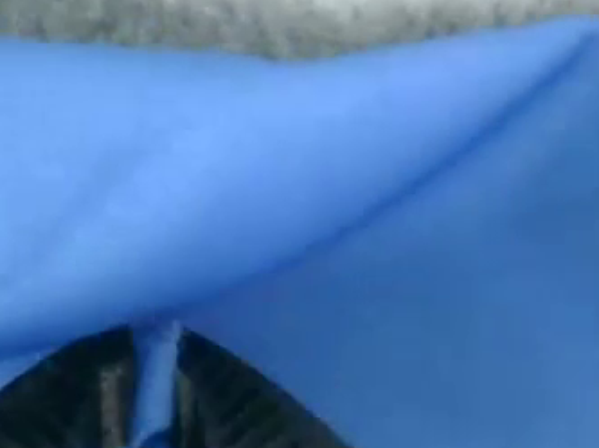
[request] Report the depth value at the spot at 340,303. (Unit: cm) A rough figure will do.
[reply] 14 centimetres.
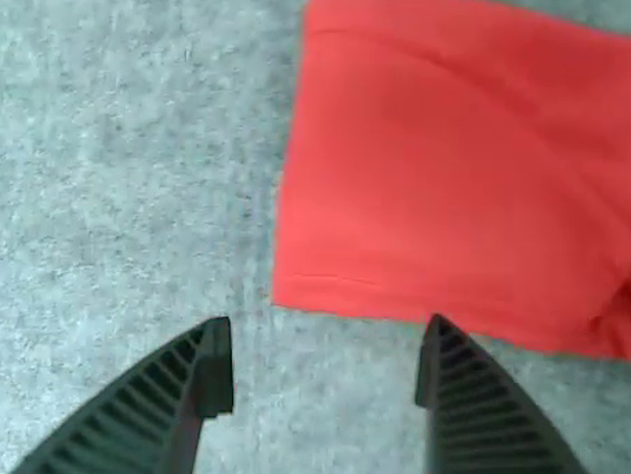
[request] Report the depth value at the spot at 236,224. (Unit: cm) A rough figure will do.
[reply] 25 centimetres.
